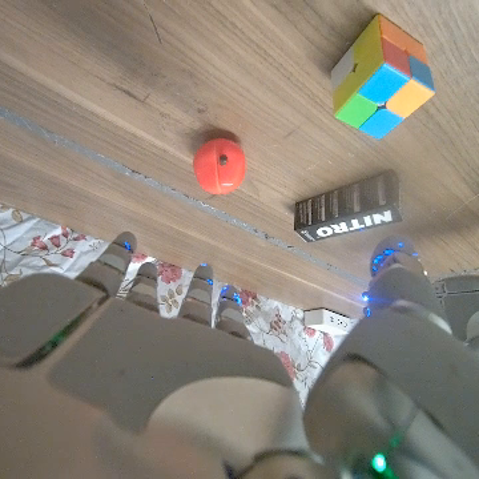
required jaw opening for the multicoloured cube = 6.6 centimetres
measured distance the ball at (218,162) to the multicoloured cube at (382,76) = 16.0 centimetres
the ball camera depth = 31.4 centimetres
